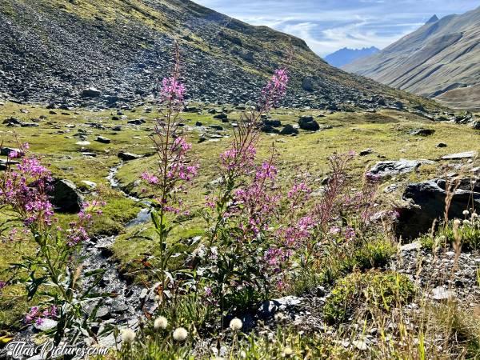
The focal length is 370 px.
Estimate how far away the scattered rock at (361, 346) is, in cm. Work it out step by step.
Edge pixels: (352, 342), (368, 348)
Actual span: about 20.8 cm
Span in pixels = sqrt((368 - 352)^2 + (348 - 342)^2) = 17 px
Depth = focal length * actual span / span in pixels = 370 * 20.8 / 17 = 452.7 cm
